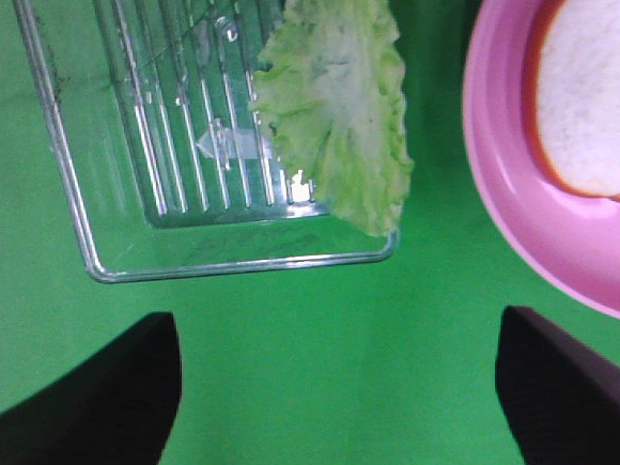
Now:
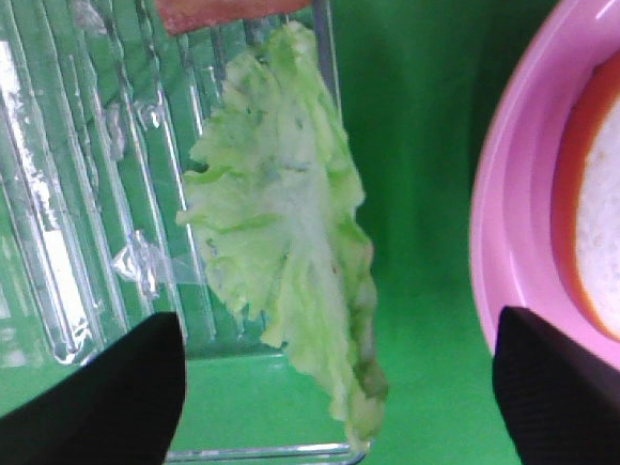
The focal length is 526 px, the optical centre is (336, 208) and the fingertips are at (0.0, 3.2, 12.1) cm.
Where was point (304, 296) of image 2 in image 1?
[344, 158]
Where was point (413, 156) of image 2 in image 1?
[421, 59]
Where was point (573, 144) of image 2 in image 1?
[533, 44]
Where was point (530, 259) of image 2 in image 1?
[506, 136]
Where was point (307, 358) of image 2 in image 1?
[345, 206]
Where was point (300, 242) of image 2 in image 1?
[341, 118]
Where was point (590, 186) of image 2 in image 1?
[545, 71]
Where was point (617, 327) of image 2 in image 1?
[568, 177]
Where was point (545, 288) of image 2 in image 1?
[517, 157]
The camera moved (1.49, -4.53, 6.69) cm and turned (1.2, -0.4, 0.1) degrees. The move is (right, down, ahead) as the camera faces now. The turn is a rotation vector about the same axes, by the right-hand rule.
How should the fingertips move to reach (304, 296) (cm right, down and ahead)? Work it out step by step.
Match in image 1: (344, 158)
Lens distortion: small
Without the rotation = (344, 158) rotated by (-1.2, 0.4, -0.1) degrees = (348, 169)
Disparity in y = 169 - 296 = -127 px
Pixels from centre = 169 - 208 = -39 px
Depth = (focal length * move down - pixels from centre * move ahead) / disparity = (526 * (-4.53) - (-39) * 6.69) / (-127) = (-2382.78 - (-260.91)) / (-127) = -2121.87 / (-127) = 16.7 cm
Right of the camera = (x - centre x) * depth / focal length = (304 - 336) * 16.7 / 526 = -1.0 cm
Down from the camera = (y - centre y) * depth / focal length = (296 - 208) * 16.7 / 526 = 2.8 cm
Offset = (right, down, depth) - fingertips = (-1.0, 2.8, 16.7) - (0.0, 3.2, 12.1) = (-1.0, -0.4, 4.6) cm
Would closing now pinch that exact spot? no
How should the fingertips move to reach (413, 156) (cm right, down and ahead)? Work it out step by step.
Match in image 1: (421, 59)
Lens distortion: small
Without the rotation = (421, 59) rotated by (-1.2, 0.4, -0.1) degrees = (424, 71)
Disparity in y = 71 - 156 = -85 px
Pixels from centre = 71 - 208 = -137 px
Depth = (focal length * move down - pixels from centre * move ahead) / disparity = (526 * (-4.53) - (-137) * 6.69) / (-85) = (-2382.78 - (-916.53)) / (-85) = -1466.25 / (-85) = 17.2 cm
Right of the camera = (x - centre x) * depth / focal length = (413 - 336) * 17.2 / 526 = 2.5 cm
Down from the camera = (y - centre y) * depth / focal length = (156 - 208) * 17.2 / 526 = -1.7 cm
Offset = (right, down, depth) - fingertips = (2.5, -1.7, 17.2) - (0.0, 3.2, 12.1) = (2.5, -4.9, 5.1) cm
Would closing now pinch that exact spot? no
